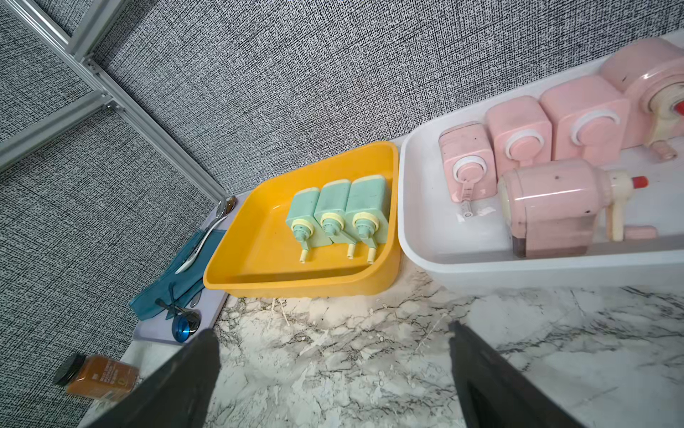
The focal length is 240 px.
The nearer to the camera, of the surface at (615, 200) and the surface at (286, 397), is the surface at (615, 200).
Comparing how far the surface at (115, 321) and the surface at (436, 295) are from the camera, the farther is the surface at (115, 321).
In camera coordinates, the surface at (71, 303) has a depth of 53.3 centimetres.
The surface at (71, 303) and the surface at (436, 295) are 75.6 centimetres apart.
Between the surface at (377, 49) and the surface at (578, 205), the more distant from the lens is the surface at (377, 49).
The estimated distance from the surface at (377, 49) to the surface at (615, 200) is 41.9 centimetres.
